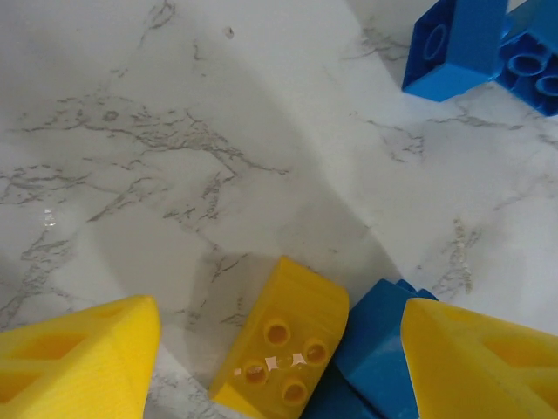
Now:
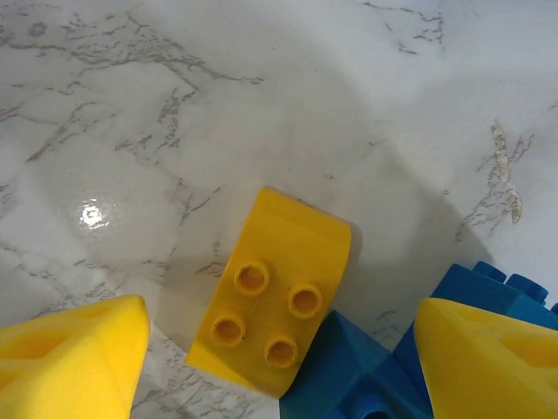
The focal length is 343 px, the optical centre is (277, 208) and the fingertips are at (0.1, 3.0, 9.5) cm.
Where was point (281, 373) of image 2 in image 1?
[292, 409]
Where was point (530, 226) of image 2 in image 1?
[478, 296]
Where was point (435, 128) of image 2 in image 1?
[414, 218]
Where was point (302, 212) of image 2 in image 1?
[312, 279]
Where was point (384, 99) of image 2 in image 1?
[379, 193]
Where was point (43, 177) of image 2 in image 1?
[99, 235]
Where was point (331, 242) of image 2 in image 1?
[335, 305]
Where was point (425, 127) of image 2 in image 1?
[407, 217]
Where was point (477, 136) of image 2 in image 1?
[443, 227]
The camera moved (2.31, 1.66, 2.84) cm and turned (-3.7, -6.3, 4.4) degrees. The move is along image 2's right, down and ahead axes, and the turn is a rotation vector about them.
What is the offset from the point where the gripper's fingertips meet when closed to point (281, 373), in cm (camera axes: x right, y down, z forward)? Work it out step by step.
Same point in image 1: (292, 409)
Lens distortion: small
Corrected for the turn = (292, 409) rotated by (3.7, 6.3, -4.4) degrees = (343, 380)
Shift in x = 343 - 281 = 62 px
Pixels from centre = 343 - 277 = 66 px
Depth = (focal length × move right - pixels from centre × move ahead) / shift = (343 × 2.31 - 66 × 2.84) / 62 = (792.33 - 187.44) / 62 = 604.89 / 62 = 9.8 cm
Right of the camera = (x - centre x) × depth / focal length = (281 - 277) × 9.8 / 343 = 0.1 cm
Down from the camera = (y - centre y) × depth / focal length = (373 - 208) × 9.8 / 343 = 4.7 cm
Offset = (right, down, depth) - fingertips = (0.1, 4.7, 9.8) - (0.1, 3.0, 9.5) = (0.0, 1.7, 0.3) cm
Is that point where the fingertips would close? maybe
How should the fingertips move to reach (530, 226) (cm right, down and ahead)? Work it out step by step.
Same point in image 1: (478, 296)
Lens distortion: small
Corrected for the turn = (478, 296) rotated by (3.7, 6.3, -4.4) degrees = (535, 260)
Shift in y = 260 - 226 = 34 px
Pixels from centre = 260 - 208 = 52 px
Depth = (focal length × move down - pixels from centre × move ahead) / shift = (343 × 1.66 - 52 × 2.84) / 34 = (569.38 - 147.68) / 34 = 421.7 / 34 = 12.4 cm
Right of the camera ≈ 9.3 cm
Down from the camera ≈ 0.7 cm
Offset = (right, down, depth) - fingertips = (9.3, 0.7, 12.4) - (0.1, 3.0, 9.5) = (9.2, -2.3, 2.9) cm
Is that point where the fingertips would close? no
